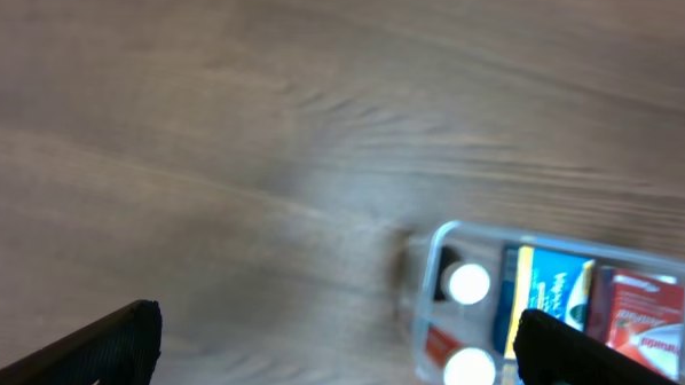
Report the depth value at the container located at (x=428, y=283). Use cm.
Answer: 30.0 cm
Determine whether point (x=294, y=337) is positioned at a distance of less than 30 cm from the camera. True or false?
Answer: False
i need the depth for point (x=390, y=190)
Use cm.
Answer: 40.2 cm
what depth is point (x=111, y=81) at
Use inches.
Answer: 14.7 in
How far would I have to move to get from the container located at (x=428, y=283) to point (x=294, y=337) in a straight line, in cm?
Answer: 16.0 cm
